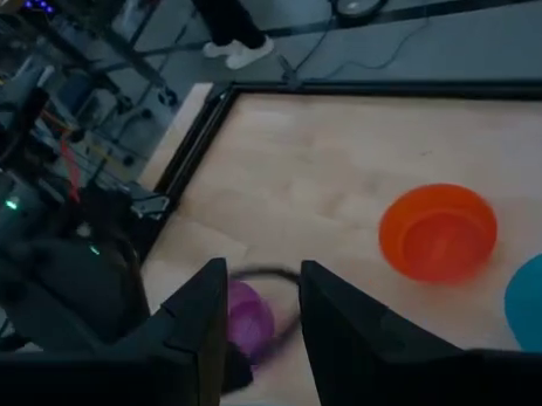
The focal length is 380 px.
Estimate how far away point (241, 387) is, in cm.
29.6
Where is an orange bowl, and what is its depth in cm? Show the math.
Pixel: (438, 224)
Endpoints: (438, 184), (438, 282)
Size in the image = 282 − 184 = 98 px
Real size ≈ 11.5 cm
Distance = focal length × real size / size in the image = 380 × 11.5 / 98 = 44.6 cm
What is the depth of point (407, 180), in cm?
51.3
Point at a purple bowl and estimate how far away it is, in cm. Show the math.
Pixel: (248, 310)
Endpoints: (250, 287), (250, 356)
Size in the image = 356 − 287 = 69 px
Real size ≈ 9.7 cm
Distance = focal length × real size / size in the image = 380 × 9.7 / 69 = 53.4 cm
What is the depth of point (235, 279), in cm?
61.8
